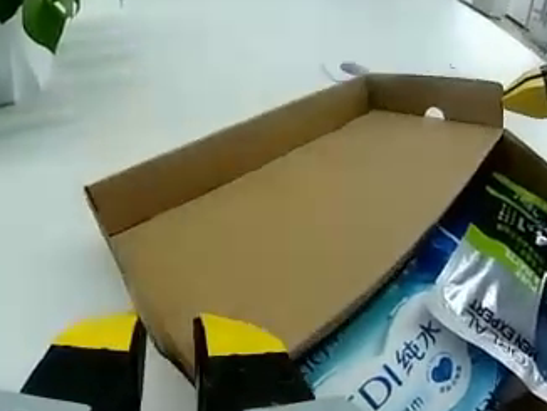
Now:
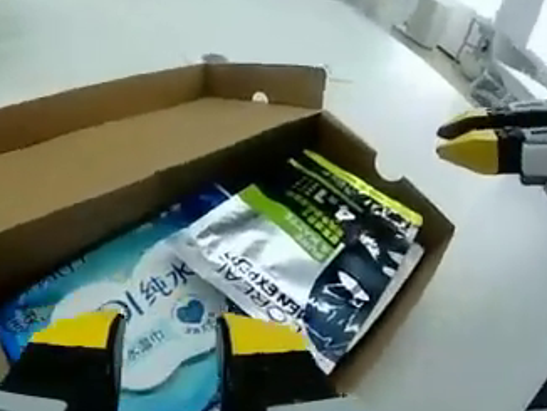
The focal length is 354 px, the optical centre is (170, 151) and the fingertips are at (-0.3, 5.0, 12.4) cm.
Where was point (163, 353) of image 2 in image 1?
out of view
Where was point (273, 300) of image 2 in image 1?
[513, 344]
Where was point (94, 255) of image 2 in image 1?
[348, 333]
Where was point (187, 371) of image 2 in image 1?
out of view
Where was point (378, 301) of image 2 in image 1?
out of view
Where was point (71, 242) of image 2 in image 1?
[331, 328]
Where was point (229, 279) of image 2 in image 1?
[479, 331]
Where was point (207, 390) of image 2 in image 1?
out of view
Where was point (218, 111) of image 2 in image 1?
[398, 132]
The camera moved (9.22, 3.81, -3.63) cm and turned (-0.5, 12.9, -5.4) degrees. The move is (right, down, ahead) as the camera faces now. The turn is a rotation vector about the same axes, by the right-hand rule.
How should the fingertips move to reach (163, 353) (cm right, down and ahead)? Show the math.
Match in image 1: out of view, so can't triangulate
Estimated depth ~ 16.8 cm
Right of the camera ~ -0.4 cm
Down from the camera ~ 10.8 cm
From the fingertips = (right, down, depth) - fingertips = (-0.4, 10.8, 16.8) - (-0.3, 5.0, 12.4) = (-0.1, 5.8, 4.4) cm
Is that point where the fingertips would close? no
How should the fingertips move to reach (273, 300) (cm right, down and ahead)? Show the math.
Match in image 1: (513, 344)
Lens distortion: too large to triangulate
Estimated depth ~ 17.3 cm
Right of the camera ~ 5.5 cm
Down from the camera ~ 8.0 cm
From the fingertips = (right, down, depth) - fingertips = (5.5, 8.0, 17.3) - (-0.3, 5.0, 12.4) = (5.8, 3.0, 4.9) cm
Is that point where the fingertips would close? no
